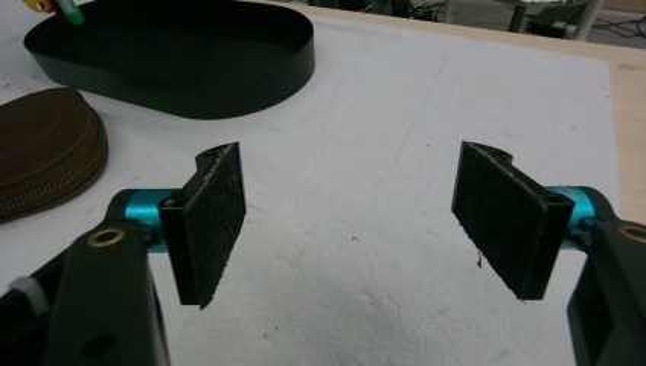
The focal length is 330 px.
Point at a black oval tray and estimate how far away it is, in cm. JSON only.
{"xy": [212, 61], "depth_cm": 31.9}
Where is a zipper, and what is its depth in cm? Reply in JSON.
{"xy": [19, 202], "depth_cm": 18.9}
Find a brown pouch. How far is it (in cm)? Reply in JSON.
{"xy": [52, 130], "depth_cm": 21.1}
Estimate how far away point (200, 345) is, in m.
0.14
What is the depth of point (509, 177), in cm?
8.4
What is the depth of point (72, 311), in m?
0.05
